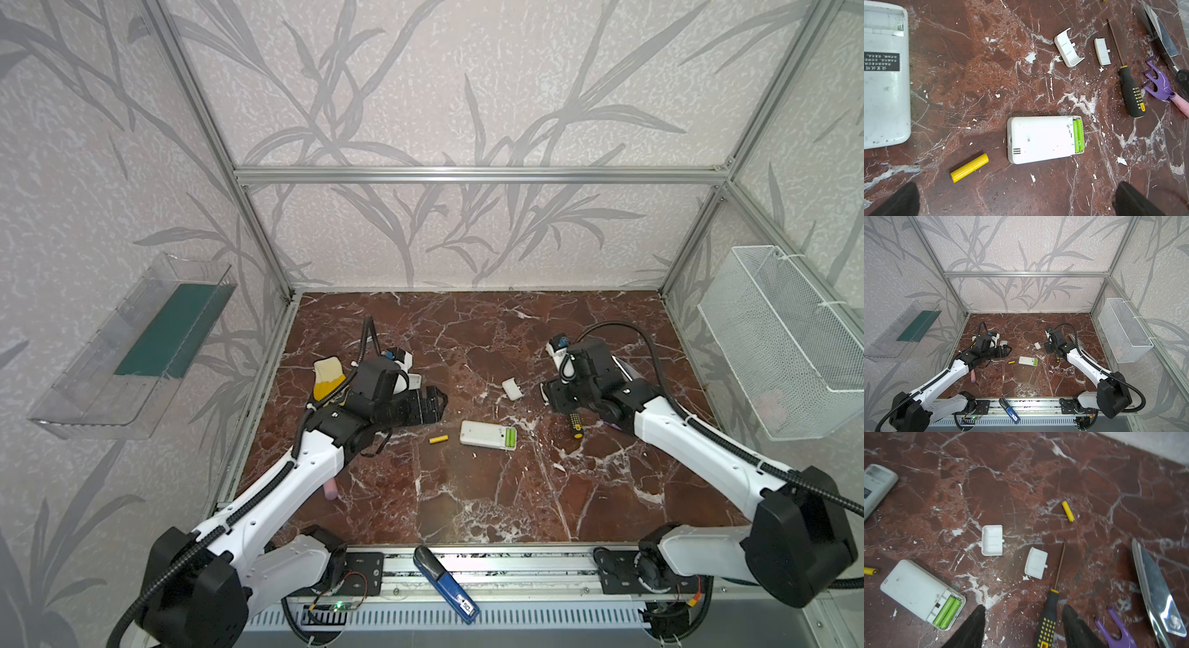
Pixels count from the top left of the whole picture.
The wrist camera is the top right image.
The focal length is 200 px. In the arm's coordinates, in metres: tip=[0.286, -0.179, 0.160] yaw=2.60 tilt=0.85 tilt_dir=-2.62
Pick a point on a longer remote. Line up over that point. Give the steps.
Longer remote: at (875, 76)
Where the gripper would land: (948, 161)
Gap right in the picture: about -0.076 m
Gap up in the picture: about 0.078 m
Picture right, in the arm's axes = (cos(yaw), sin(yaw)) = (cos(2.60), sin(2.60)) = (-0.857, 0.516)
Picture up, in the arm's axes = (-sin(yaw), cos(yaw)) = (-0.516, -0.857)
Move = gap right * picture right + gap up * picture up = -0.076 * (-0.857, 0.516) + 0.078 * (-0.516, -0.857) = (0.025, -0.106) m
New position = tip + move = (0.286, -0.179) + (0.025, -0.106) = (0.311, -0.285) m
Length of the move = sqrt(0.025^2 + (-0.106)^2) = 0.109 m
Lined up already (within 0.02 m)? 0.109 >= 0.02, so no
